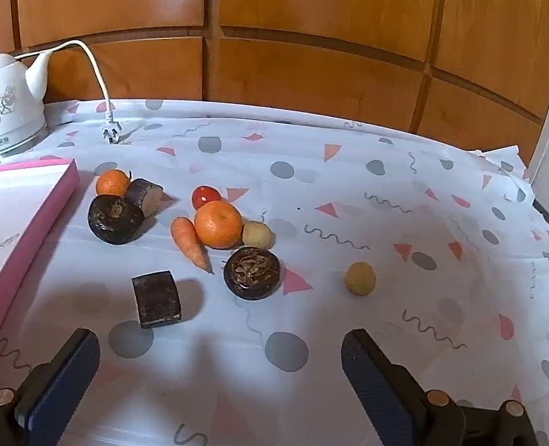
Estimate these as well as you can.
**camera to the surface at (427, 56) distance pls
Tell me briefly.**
Roughly 45.7 cm from the viewpoint.

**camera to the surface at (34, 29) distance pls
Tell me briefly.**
Roughly 36.7 cm from the viewpoint.

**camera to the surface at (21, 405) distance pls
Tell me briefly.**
Roughly 4.9 cm from the viewpoint.

